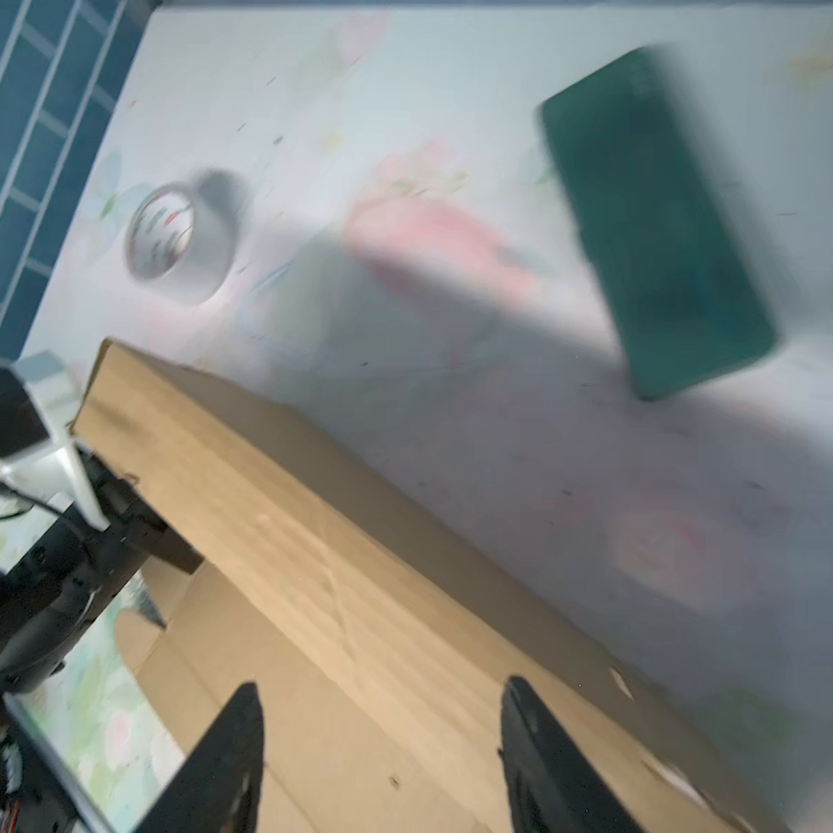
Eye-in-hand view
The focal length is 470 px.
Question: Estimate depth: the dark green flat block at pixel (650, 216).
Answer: 275 mm.

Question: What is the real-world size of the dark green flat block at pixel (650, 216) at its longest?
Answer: 198 mm.

